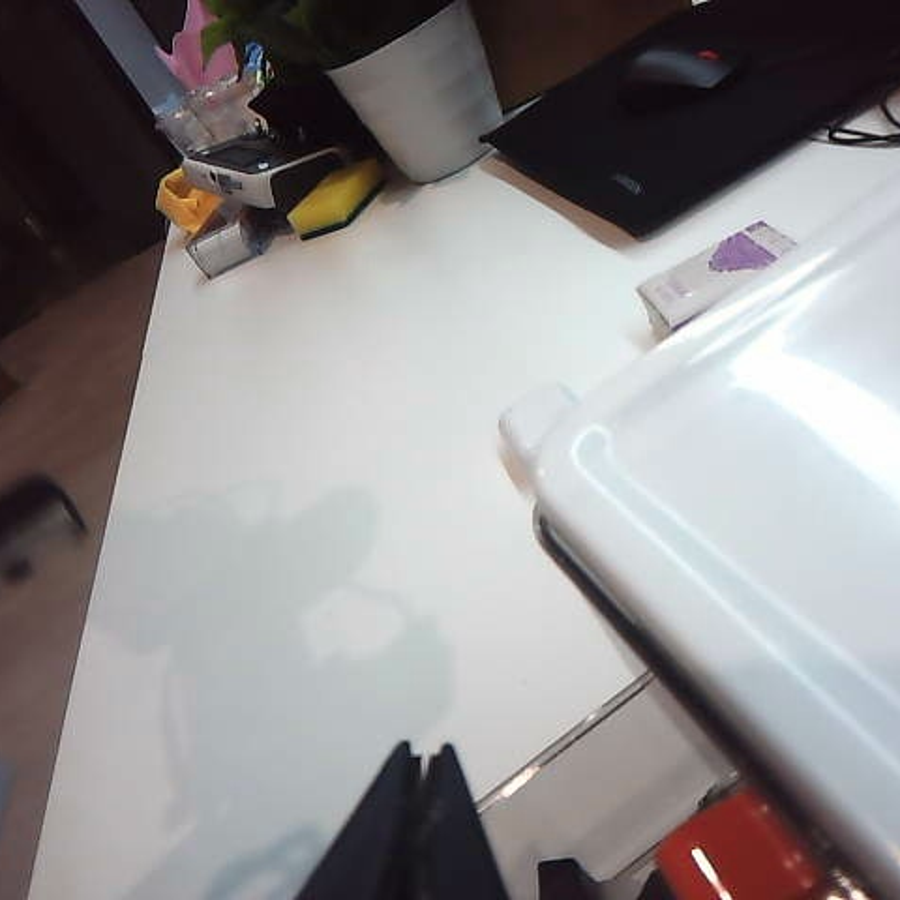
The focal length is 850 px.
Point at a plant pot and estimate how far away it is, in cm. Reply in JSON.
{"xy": [424, 94], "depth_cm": 82.5}
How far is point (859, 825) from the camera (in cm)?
7.9
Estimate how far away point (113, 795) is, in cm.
37.9
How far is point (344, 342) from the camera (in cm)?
65.9
